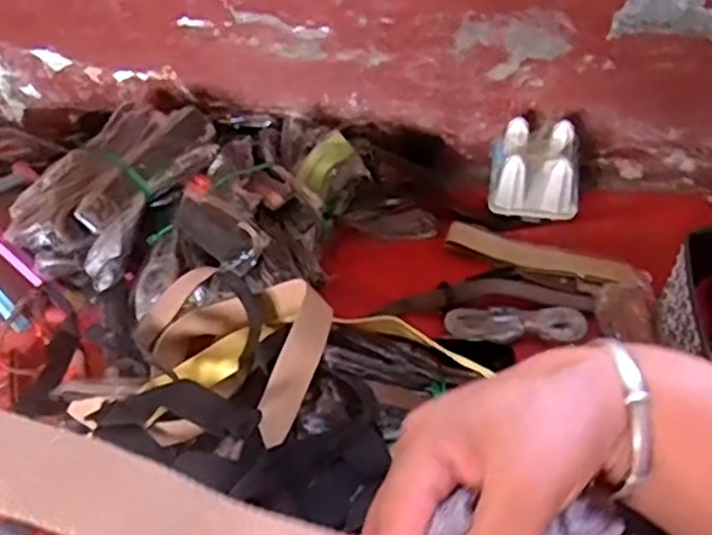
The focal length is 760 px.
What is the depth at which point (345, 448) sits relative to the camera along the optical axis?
71.3cm

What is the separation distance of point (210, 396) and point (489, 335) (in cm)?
38.1

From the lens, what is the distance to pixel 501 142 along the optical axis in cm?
110.6

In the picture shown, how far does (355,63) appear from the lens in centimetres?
108.4

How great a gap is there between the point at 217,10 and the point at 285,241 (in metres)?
0.351

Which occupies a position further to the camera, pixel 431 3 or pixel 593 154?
pixel 593 154

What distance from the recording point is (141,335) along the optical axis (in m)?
0.843

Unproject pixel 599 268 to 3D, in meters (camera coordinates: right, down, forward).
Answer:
(0.330, 0.001, 1.029)

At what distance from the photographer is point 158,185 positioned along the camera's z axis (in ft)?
3.368

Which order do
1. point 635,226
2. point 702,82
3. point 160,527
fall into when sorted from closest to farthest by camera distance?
point 160,527
point 702,82
point 635,226

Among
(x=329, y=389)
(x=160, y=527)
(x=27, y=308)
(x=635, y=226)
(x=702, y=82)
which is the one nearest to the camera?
(x=160, y=527)

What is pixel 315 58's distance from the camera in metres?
1.097

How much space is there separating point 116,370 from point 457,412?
743mm

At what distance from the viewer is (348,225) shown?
3.581 feet

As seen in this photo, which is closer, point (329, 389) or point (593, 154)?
point (329, 389)

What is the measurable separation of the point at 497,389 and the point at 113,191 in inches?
31.08

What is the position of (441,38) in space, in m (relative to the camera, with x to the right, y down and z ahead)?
(0.117, -0.313, 1.039)

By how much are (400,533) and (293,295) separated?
1.903 feet

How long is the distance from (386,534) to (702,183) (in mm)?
1026

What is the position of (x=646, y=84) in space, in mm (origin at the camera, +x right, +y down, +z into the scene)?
(397, -251, 1042)

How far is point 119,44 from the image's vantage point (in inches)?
44.90

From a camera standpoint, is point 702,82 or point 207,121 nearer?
point 702,82

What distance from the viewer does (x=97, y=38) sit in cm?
113.5
